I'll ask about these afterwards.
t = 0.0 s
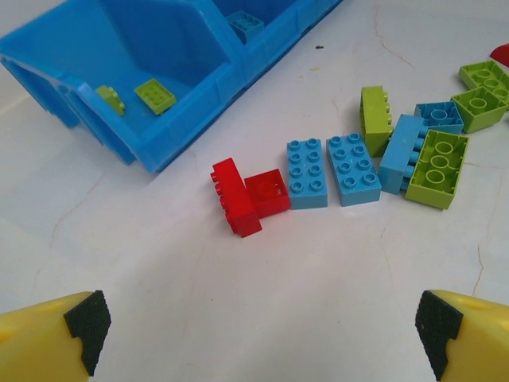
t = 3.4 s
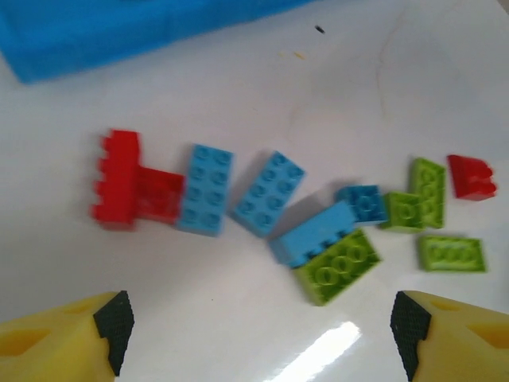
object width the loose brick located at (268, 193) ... 3.0 centimeters
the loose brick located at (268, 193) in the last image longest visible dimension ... 6.4 centimeters
